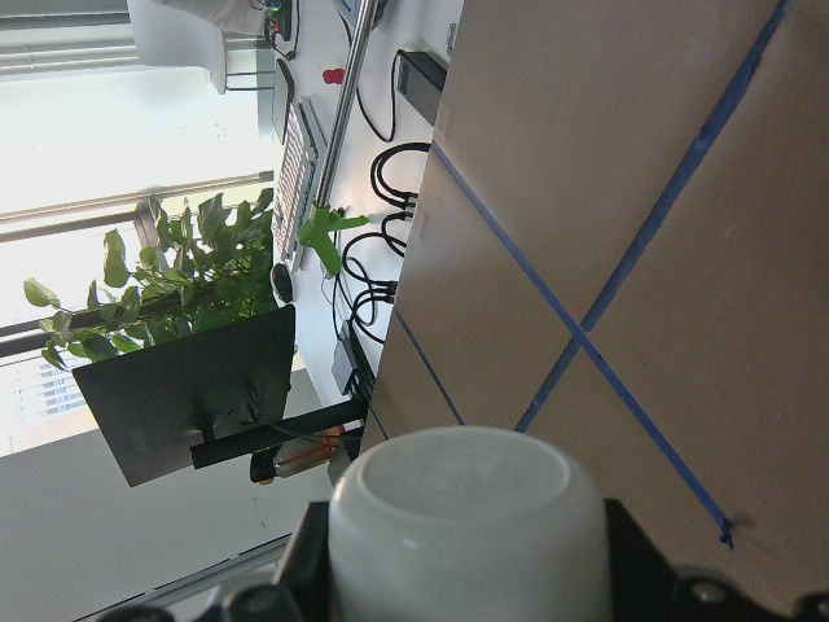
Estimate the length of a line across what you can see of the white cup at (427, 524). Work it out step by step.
True size ≈ 5.5 cm
Edge pixels: (329, 524), (605, 524)
Size in pixels = 605 − 329 = 276 px
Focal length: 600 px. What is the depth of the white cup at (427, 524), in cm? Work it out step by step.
Distance = focal length × true size / size in pixels = 600 × 5.5 / 276 = 12.0 cm
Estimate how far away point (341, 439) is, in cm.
119.7
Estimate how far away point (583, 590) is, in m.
0.112
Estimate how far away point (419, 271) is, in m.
0.657
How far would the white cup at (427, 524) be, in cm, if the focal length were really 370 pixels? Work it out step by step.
Distance = focal length × true size / size in pixels = 370 × 5.5 / 276 = 7.4 cm
